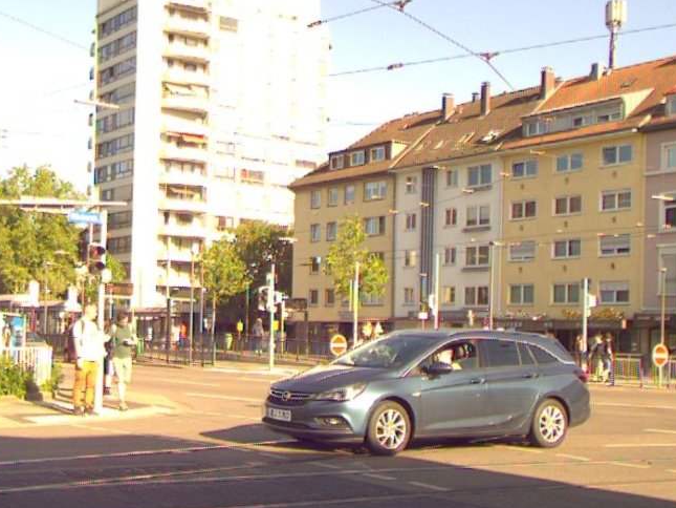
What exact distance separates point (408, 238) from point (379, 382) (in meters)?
69.8

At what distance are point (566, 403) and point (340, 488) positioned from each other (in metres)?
6.19

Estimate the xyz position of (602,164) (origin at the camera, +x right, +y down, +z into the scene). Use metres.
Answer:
(16.14, -5.28, 69.76)

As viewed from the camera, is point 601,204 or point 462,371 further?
point 601,204

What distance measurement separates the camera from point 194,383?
2590 cm

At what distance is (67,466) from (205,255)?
6456 centimetres

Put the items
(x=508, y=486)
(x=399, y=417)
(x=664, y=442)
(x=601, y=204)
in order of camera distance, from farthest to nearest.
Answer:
(x=601, y=204), (x=664, y=442), (x=399, y=417), (x=508, y=486)

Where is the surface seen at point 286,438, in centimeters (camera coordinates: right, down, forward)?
(-64, 214, 1248)

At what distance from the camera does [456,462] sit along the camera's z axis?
10.9m

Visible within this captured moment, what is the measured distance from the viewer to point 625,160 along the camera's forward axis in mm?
68556

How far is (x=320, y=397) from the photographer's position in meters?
12.5

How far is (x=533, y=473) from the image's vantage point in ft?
34.1

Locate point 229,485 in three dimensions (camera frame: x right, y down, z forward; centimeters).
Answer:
(-93, 187, 861)

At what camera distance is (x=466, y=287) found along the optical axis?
79.1 metres

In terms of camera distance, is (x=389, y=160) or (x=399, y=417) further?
(x=389, y=160)

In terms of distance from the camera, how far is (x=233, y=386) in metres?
24.3

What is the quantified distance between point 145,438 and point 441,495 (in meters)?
4.35

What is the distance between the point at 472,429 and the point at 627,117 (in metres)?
56.0

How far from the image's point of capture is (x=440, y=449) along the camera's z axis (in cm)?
1202

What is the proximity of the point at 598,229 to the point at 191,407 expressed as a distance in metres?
55.4

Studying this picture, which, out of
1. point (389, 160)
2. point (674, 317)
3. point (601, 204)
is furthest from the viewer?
point (389, 160)

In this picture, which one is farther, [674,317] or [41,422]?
[674,317]

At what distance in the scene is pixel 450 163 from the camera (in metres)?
80.8
